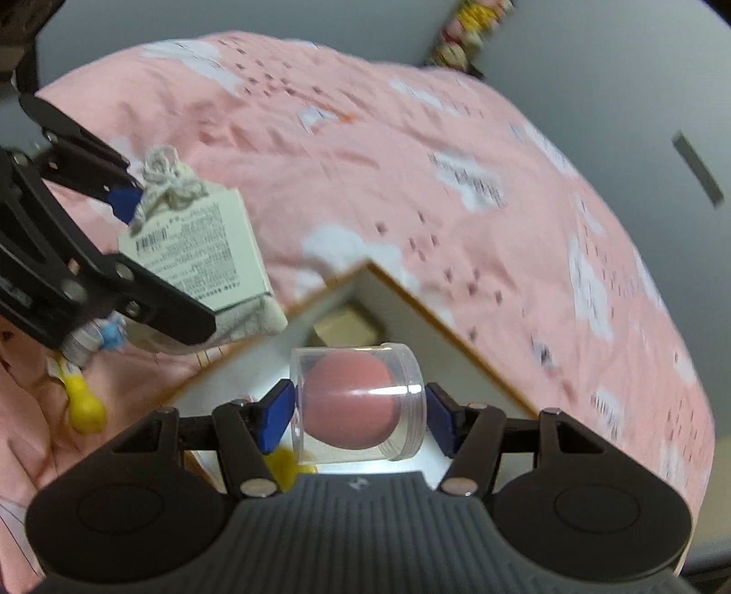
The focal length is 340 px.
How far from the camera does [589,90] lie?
4.310 feet

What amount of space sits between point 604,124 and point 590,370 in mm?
1711

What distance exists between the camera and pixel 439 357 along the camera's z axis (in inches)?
12.18

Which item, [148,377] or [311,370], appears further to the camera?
[148,377]

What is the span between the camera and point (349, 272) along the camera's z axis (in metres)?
0.299

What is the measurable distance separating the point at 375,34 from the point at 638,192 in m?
1.735

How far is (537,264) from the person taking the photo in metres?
0.534

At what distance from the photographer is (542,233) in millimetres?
549

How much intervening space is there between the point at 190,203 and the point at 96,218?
240 mm

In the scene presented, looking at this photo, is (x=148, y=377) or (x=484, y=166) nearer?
(x=148, y=377)

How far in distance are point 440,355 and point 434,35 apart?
7.411 ft

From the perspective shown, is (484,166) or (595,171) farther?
(595,171)

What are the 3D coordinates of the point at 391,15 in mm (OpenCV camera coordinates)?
(168, -1580, 1346)

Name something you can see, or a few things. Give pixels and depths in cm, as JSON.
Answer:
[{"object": "open orange-edged box", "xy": [434, 323], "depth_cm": 29.3}]

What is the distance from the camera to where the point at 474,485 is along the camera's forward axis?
0.056m

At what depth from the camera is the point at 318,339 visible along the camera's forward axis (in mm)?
321

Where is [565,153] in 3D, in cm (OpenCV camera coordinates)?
(123.0, -92.1, 163.0)

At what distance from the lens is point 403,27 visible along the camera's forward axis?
146.9 centimetres
